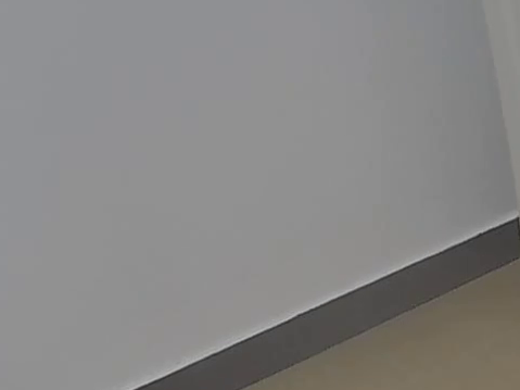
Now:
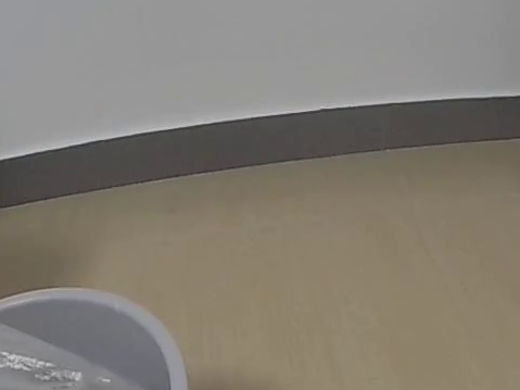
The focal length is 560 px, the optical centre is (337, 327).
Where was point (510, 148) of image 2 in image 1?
[481, 288]
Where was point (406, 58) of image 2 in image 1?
[360, 241]
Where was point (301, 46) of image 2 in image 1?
[261, 264]
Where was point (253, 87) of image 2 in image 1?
[229, 314]
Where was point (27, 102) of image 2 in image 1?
[24, 385]
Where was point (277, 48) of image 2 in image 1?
[240, 273]
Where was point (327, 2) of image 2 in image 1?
[272, 218]
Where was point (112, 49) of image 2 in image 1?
[89, 318]
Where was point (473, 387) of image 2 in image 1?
out of view
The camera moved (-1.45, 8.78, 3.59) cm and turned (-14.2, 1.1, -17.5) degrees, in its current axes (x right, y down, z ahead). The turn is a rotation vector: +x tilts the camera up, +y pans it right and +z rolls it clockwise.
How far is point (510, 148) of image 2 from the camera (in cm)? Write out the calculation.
In image 1: (481, 288)
Lens distortion: too large to triangulate
Estimated depth ≈ 104.4 cm
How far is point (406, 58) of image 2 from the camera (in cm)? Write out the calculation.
In image 1: (360, 241)
Lens distortion: too large to triangulate
Estimated depth ≈ 91.2 cm
